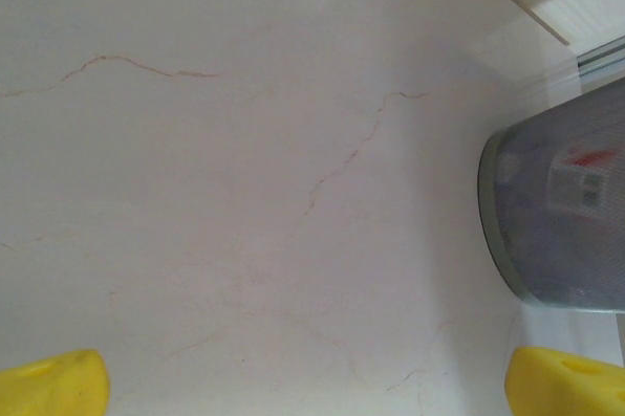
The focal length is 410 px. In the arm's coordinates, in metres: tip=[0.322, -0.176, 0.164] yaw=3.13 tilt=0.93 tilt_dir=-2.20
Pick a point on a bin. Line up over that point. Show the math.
Bin: at (566, 217)
Where the gripper would land: (128, 347)
Gap right in the picture ≈ 0.346 m
Gap up in the picture ≈ 0.102 m
Picture right, in the arm's axes = (cos(yaw), sin(yaw)) = (cos(3.13), sin(3.13)) = (-1.000, 0.012)
Picture up, in the arm's axes = (-sin(yaw), cos(yaw)) = (-0.012, -1.000)
Move = gap right × picture right + gap up × picture up = 0.346 × (-1.000, 0.012) + 0.102 × (-0.012, -1.000) = (-0.347, -0.098) m
Target = tip + move = (0.322, -0.176) + (-0.347, -0.098) = (-0.025, -0.274) m
Distance to move = √((-0.347)² + (-0.098)²) = 0.361 m
Lined up before the move (within 0.02 m)? 0.361 ≥ 0.02, so no
